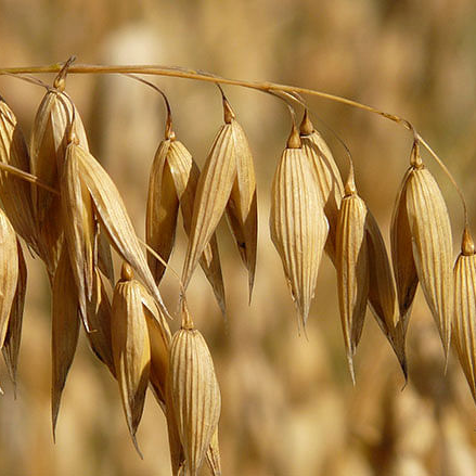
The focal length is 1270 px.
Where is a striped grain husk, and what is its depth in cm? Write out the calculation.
Pixel: (431, 244)
Endpoints: (415, 144), (448, 355)
Size in pixels = √((448 - 415)² + (355 - 144)²) = 214 px
Actual size ≈ 2.4 cm
Depth = focal length × actual size / size in pixels = 1270 × 2.4 / 214 = 14.2 cm
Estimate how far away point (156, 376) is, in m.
0.150
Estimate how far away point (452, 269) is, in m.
0.144
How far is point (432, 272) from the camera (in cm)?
14.2
